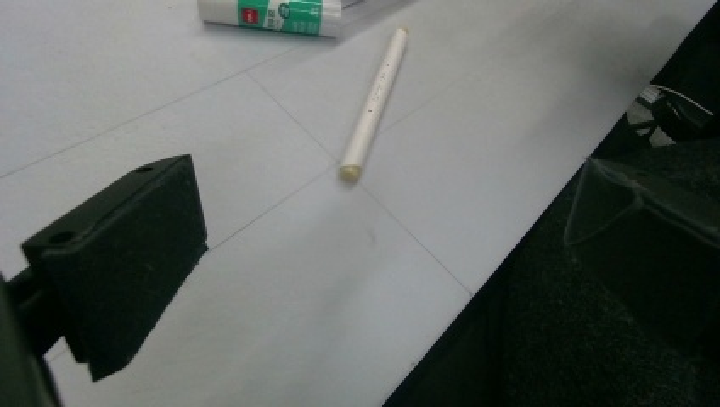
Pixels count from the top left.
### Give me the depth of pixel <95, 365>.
It's 6.1 centimeters away.

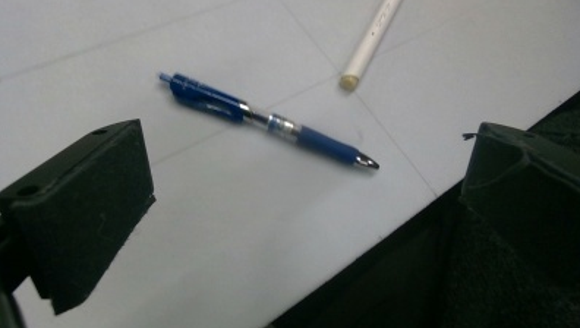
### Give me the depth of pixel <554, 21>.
It's 29.5 centimeters away.

